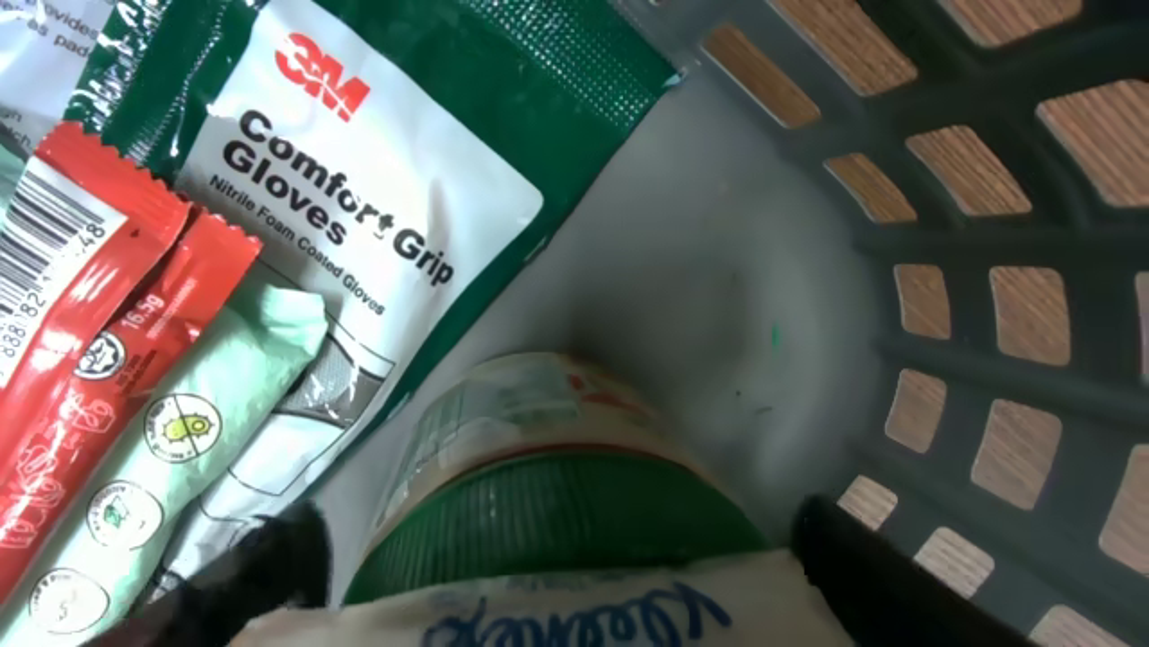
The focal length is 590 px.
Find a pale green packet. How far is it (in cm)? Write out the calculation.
Pixel: (185, 437)
Edges: (121, 440), (195, 495)
Apparent size = √((195 - 121)² + (495 - 440)²) = 92 px
Physical size ≈ 1.6 cm
Depth = focal length × physical size / apparent size = 590 × 1.6 / 92 = 10.3 cm
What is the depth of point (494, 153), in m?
0.123
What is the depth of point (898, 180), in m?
0.109
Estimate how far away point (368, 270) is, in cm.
11.7
